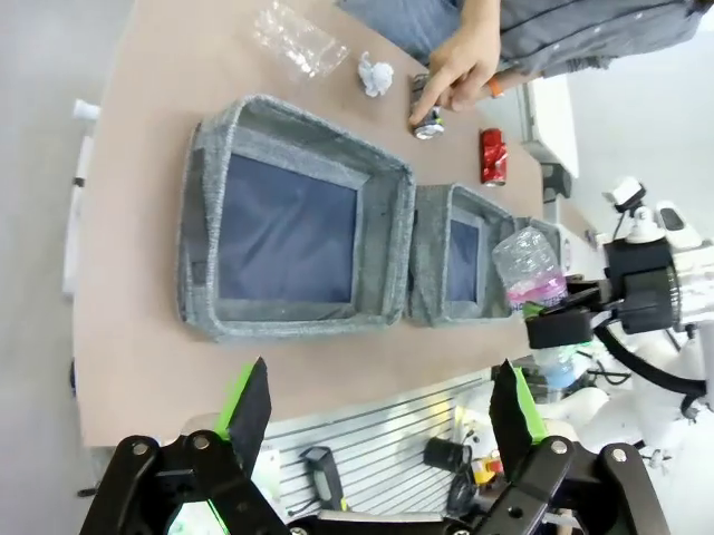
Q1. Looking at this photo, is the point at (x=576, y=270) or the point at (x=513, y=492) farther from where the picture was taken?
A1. the point at (x=576, y=270)

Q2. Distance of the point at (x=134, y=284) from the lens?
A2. 34.3 cm

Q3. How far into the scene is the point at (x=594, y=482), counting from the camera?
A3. 8.4 cm

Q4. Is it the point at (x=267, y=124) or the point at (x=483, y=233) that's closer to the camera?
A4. the point at (x=267, y=124)

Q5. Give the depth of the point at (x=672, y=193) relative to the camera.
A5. 282.9 cm

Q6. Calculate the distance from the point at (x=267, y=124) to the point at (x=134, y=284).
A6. 21.1 cm

